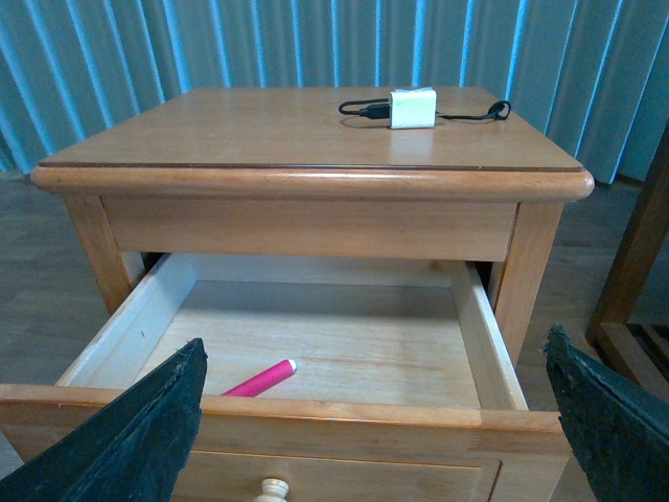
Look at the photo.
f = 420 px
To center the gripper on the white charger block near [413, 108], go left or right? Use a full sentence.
To bring the tool in line with the white charger block near [413, 108], nudge it right.

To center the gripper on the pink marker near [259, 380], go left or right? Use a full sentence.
To bring the tool in line with the pink marker near [259, 380], nudge it left.

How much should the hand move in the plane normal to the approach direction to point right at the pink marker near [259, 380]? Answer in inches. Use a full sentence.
In gripper coordinates, pointing the fingers straight at the pink marker near [259, 380] calls for a shift of 3.2 in to the left and 9.2 in down.

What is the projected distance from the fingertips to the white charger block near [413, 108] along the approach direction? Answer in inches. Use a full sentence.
The axial distance from the jaws to the white charger block near [413, 108] is 15.3 in.

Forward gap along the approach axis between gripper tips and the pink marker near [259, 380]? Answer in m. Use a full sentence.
The remaining forward travel before the fingers are even with the pink marker near [259, 380] is 0.211 m.

